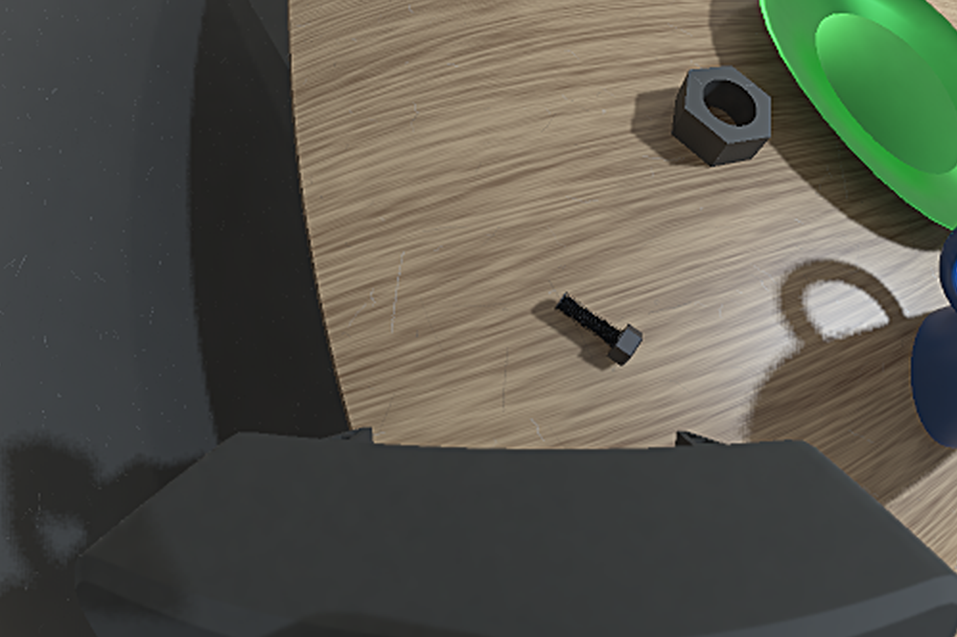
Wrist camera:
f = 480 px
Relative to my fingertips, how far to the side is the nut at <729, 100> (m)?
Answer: right: 0.090 m
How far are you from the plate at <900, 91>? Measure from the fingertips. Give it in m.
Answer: approx. 0.286 m
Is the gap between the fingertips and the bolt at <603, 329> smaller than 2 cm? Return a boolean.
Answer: false
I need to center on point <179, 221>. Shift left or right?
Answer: left
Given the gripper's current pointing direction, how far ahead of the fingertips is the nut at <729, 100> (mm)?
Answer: approx. 76 mm
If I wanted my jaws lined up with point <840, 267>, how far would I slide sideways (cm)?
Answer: right: 13.9 cm
